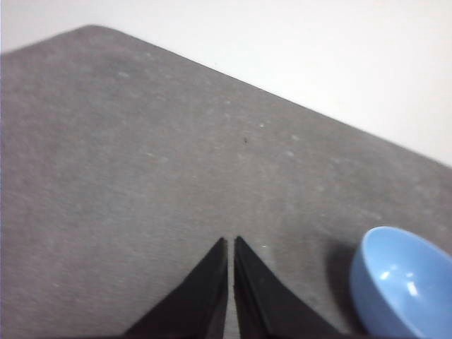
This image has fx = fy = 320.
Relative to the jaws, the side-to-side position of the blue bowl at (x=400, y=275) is 0.167 m to the right.
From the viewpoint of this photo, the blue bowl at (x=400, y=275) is 0.320 m away.
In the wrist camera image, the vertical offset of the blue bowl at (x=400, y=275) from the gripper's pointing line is 0.139 m down.
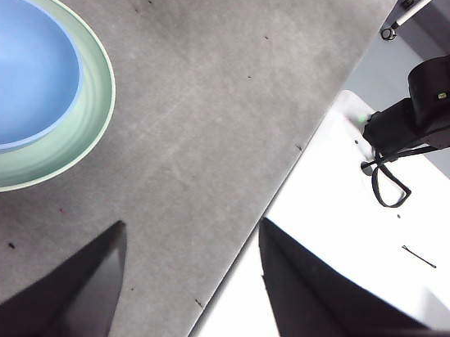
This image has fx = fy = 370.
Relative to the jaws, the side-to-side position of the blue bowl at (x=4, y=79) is 0.156 m to the left.
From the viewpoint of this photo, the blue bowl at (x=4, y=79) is 0.306 m away.
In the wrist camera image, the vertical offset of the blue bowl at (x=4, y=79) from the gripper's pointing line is 0.011 m up.
